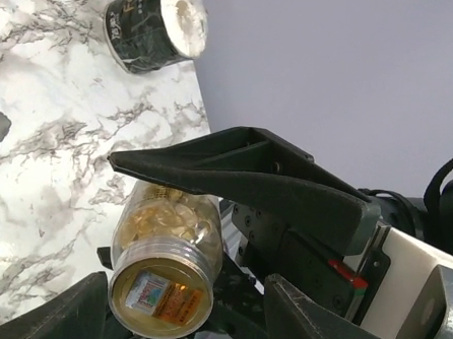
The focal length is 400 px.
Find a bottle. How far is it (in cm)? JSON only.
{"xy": [166, 245], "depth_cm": 15.0}
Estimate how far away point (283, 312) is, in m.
0.110
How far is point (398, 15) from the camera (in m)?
0.577
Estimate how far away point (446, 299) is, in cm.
12.0
